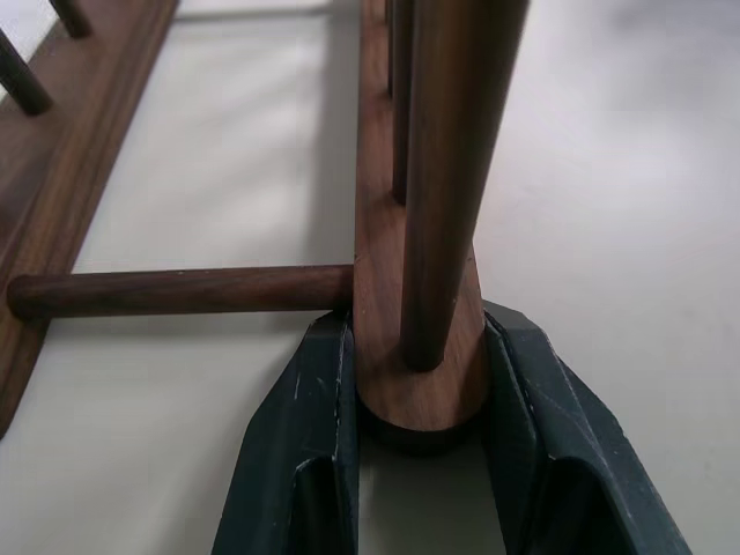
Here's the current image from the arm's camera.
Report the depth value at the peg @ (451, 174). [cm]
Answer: It's about 5.1 centimeters away.
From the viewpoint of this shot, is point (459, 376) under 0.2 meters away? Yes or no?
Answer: Yes.
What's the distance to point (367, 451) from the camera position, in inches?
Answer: Roughly 3.6 inches from the viewpoint.
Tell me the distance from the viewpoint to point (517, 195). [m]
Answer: The camera is 0.129 meters from point (517, 195).
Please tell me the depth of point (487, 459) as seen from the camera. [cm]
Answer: It's about 8.2 centimeters away.
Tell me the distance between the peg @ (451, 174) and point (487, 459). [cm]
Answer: Estimated: 5.6 centimeters.
